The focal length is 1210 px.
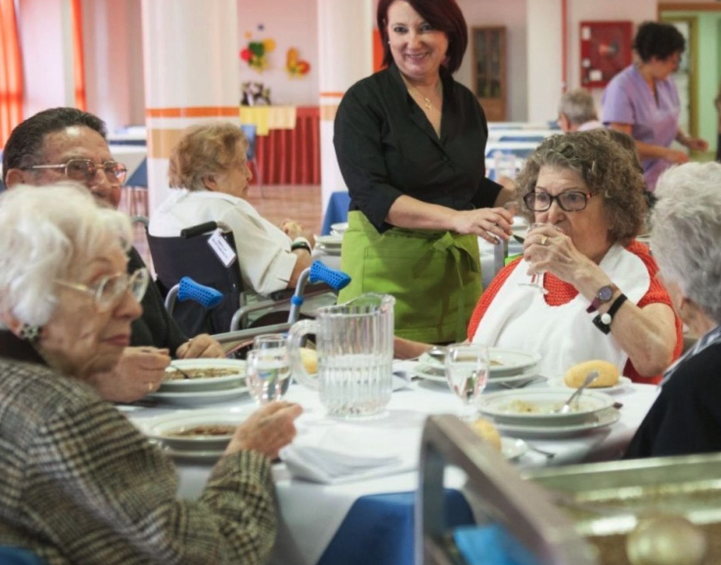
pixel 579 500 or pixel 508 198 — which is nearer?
pixel 579 500

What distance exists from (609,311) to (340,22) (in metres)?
9.33

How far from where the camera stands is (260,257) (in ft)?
13.9

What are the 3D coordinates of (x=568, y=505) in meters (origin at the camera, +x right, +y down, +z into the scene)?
(0.21, 0.23, 1.22)

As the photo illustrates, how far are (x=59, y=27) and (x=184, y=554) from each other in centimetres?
1614

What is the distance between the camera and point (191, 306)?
4027mm

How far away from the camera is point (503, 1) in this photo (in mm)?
19981

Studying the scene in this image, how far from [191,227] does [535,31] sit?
1362cm

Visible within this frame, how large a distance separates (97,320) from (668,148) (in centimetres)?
566

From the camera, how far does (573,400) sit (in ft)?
6.92

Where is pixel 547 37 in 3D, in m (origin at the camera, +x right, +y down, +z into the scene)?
(2.59, -3.38, 16.81)

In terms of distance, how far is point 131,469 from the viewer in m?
1.50

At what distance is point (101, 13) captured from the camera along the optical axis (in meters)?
19.0

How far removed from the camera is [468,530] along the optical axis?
126 centimetres

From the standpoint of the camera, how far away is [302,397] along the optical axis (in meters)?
2.32

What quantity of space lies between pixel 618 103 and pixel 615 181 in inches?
160

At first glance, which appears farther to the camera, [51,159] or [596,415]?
[51,159]

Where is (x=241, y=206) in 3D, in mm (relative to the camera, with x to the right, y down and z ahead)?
(-422, -268, 4274)

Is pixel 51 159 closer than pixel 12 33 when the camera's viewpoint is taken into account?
Yes

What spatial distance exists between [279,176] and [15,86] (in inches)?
160

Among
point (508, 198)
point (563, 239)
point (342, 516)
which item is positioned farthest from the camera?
point (508, 198)

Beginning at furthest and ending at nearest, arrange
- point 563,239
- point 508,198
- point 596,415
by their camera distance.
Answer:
point 508,198 > point 563,239 > point 596,415

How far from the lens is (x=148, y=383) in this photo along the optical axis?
2203mm
